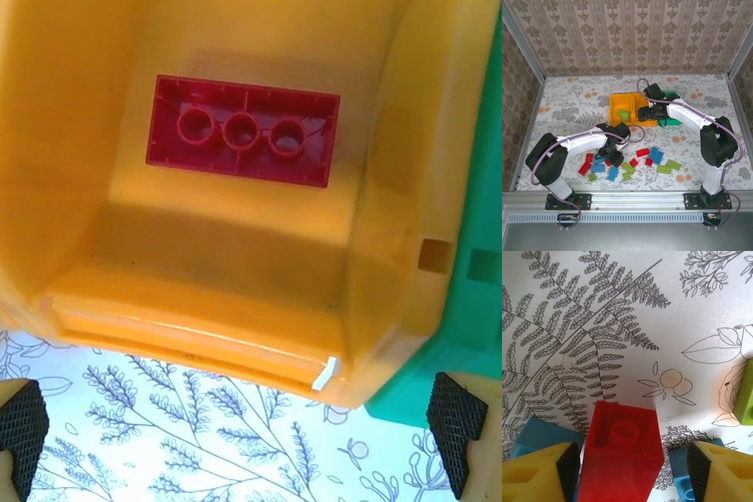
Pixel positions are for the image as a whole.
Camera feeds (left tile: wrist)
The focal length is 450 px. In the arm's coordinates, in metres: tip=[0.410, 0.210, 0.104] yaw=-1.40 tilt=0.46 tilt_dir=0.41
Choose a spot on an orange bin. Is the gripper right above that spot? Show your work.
Orange bin: at (206, 295)
Where the gripper would land: (253, 343)
Gap right in the image: about -0.017 m
Gap up in the image: about 0.013 m
Image right, in the arm's axes = (cos(yaw), sin(yaw)) = (cos(-1.40), sin(-1.40)) = (0.170, -0.985)
Image up, in the arm's axes = (-sin(yaw), cos(yaw)) = (0.985, 0.170)
Move = gap right * image right + gap up * image up = -0.017 * (0.170, -0.985) + 0.013 * (0.985, 0.170) = (0.010, 0.019) m
Target = tip + move = (0.410, 0.210) + (0.010, 0.019) = (0.420, 0.229) m
Length of the move = sqrt(0.010^2 + 0.019^2) = 0.021 m
Lined up (within 0.02 m)? 0.021 >= 0.02, so no
